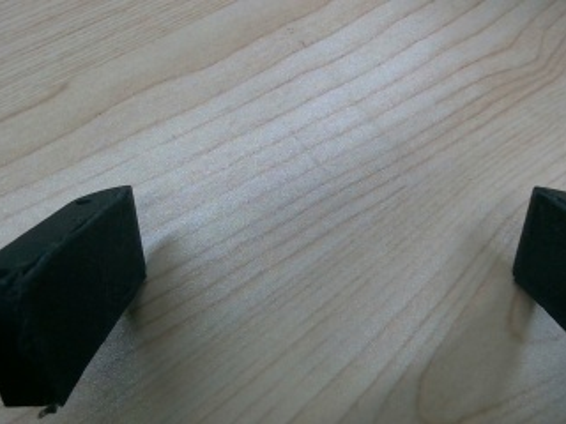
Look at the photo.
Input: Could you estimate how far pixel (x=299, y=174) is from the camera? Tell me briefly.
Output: I'd say 4.1 inches.
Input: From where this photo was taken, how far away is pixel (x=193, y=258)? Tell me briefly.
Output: Depth: 3.8 inches.
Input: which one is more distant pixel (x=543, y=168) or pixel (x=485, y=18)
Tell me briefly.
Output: Pixel (x=485, y=18) is farther.
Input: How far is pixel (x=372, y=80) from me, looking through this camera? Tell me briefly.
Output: Around 4.6 inches.
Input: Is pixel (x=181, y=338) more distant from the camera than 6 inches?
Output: no
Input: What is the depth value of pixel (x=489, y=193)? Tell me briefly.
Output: Around 4.0 inches.
